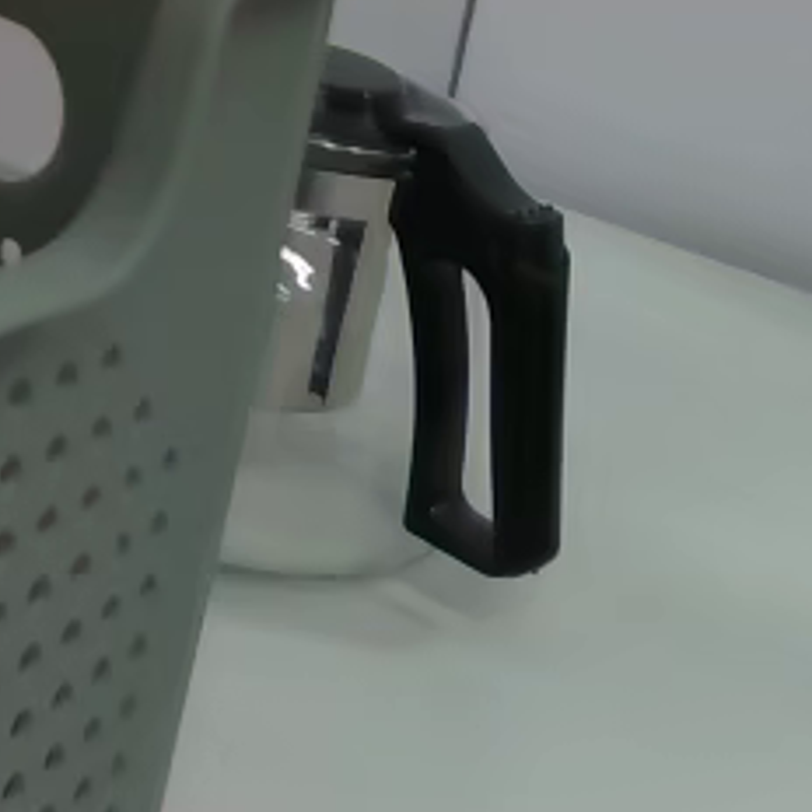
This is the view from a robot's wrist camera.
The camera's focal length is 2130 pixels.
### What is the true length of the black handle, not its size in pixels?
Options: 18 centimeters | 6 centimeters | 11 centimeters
11 centimeters

